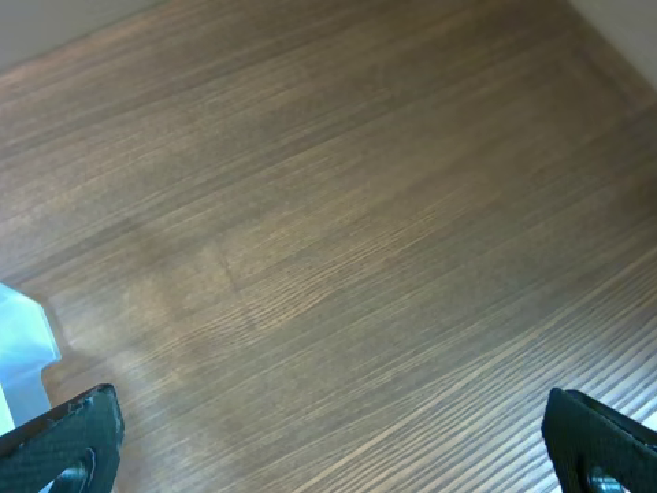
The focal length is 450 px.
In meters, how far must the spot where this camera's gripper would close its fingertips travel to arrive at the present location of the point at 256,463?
0.291

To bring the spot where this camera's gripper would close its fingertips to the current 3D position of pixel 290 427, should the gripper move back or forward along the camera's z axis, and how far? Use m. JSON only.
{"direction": "forward", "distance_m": 0.260}

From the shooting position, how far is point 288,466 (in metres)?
0.346

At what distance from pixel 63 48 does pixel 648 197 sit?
614 millimetres

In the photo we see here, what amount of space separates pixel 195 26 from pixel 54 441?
500 millimetres

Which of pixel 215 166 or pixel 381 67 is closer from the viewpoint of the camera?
pixel 215 166

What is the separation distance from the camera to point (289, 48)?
473 mm

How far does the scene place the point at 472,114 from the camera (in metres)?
0.448

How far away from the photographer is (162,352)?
37.4cm

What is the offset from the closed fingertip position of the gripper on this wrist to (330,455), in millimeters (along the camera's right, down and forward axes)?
(-1, 129, 254)

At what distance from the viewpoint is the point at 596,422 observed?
0.250ft

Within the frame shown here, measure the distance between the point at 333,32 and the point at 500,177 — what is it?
0.782 ft

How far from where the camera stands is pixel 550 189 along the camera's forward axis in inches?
16.58

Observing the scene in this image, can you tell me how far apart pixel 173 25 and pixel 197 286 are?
0.295 meters

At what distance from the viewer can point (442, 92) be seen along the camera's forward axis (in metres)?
0.457

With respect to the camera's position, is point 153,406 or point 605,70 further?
point 605,70

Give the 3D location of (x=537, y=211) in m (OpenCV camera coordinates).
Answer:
(0.199, -0.033, 0.414)

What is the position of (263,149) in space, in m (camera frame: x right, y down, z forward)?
(-0.063, -0.094, 0.434)

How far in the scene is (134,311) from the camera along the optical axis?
38.4 cm

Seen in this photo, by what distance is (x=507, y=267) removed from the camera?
397 millimetres

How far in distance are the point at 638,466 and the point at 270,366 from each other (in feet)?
1.067

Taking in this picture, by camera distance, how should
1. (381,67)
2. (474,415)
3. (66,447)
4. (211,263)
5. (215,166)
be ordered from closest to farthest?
(66,447) < (474,415) < (211,263) < (215,166) < (381,67)

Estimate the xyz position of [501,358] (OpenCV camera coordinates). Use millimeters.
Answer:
(147, 95, 371)

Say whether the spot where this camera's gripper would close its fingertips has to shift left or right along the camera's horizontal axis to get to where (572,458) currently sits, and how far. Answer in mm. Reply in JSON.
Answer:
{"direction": "right", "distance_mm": 44}

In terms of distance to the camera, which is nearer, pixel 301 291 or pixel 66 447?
pixel 66 447

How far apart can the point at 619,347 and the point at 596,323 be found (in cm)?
2.6

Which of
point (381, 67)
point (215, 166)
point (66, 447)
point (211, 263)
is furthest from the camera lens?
point (381, 67)
